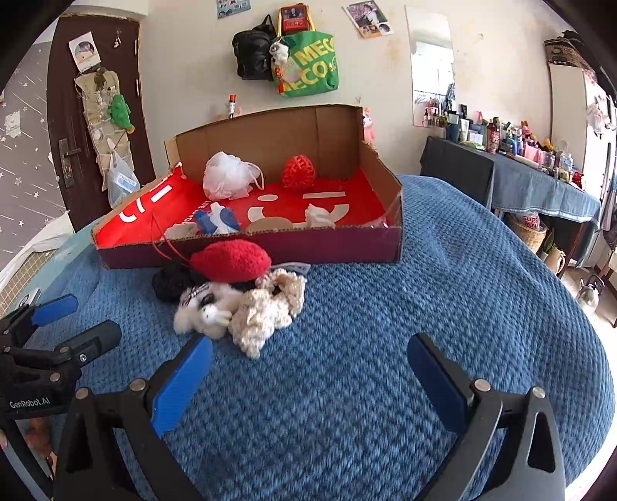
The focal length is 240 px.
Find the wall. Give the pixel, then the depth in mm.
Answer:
(370,71), 949 mm

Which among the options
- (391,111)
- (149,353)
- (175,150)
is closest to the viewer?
(149,353)

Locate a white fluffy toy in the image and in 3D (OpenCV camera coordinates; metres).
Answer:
(201, 316), at (-0.075, 0.034, 0.151)

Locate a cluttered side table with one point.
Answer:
(540, 181)

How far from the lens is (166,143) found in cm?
34.5

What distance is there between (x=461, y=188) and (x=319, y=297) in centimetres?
103.7

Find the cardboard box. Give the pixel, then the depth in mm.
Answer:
(339, 247), 192 mm

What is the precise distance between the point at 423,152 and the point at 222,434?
1.556 metres

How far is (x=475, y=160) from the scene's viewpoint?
72.0 centimetres

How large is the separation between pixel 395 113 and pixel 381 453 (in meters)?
1.484

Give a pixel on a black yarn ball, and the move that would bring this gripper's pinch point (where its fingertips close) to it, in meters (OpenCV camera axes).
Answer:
(170,283), offset (-0.119, -0.023, 0.047)

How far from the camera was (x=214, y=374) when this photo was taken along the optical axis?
12.9 cm

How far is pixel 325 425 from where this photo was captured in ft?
0.330

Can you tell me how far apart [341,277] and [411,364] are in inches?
4.20

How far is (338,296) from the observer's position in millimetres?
178

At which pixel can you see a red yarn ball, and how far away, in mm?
[298, 172], 334 mm

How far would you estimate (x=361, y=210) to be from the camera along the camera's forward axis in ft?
0.940

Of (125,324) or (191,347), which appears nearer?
(191,347)

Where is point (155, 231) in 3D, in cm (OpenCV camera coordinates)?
(-22.7, -5.4, 29.5)

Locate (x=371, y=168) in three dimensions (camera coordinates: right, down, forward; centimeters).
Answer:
(8.0, -12.8, 27.9)

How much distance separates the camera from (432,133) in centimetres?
113.1

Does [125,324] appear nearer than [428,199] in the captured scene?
Yes

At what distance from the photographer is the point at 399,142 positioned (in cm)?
119.6
